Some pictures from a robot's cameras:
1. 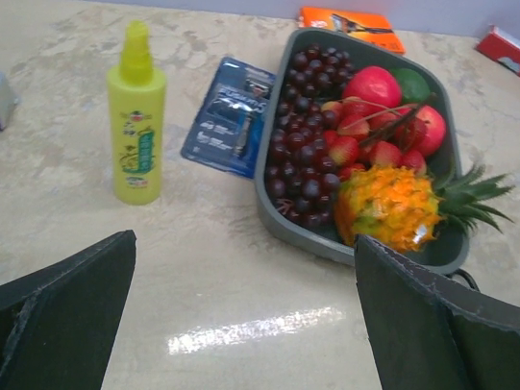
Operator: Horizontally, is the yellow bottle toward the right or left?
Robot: left
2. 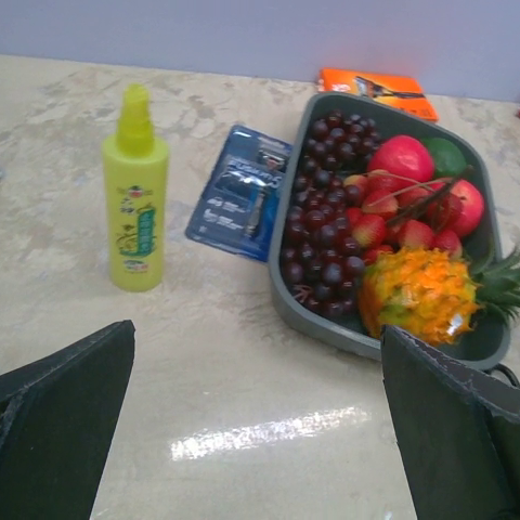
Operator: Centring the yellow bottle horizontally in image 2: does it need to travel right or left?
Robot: right
